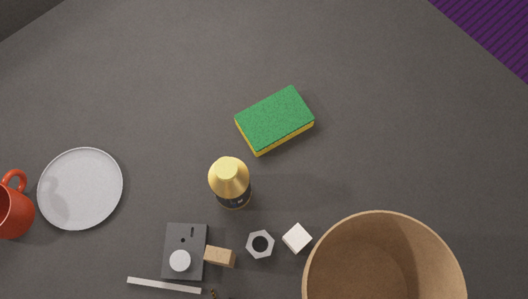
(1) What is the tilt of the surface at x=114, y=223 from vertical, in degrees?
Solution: 90
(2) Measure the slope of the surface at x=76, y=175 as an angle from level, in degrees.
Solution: 0
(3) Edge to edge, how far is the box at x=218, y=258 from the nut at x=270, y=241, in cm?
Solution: 1.8
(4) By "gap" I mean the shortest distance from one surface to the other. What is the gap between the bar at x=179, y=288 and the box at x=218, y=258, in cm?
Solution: 3.7
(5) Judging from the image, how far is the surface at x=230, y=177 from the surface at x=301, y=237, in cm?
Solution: 16.0
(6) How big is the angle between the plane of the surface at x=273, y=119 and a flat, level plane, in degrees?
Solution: 0
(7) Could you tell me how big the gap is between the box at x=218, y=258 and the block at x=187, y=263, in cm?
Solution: 0.8
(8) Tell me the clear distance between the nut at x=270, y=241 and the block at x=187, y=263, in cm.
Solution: 5.9
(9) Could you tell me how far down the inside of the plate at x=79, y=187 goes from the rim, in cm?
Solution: 0.8
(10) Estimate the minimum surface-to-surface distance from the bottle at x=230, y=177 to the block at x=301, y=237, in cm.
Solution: 7.7
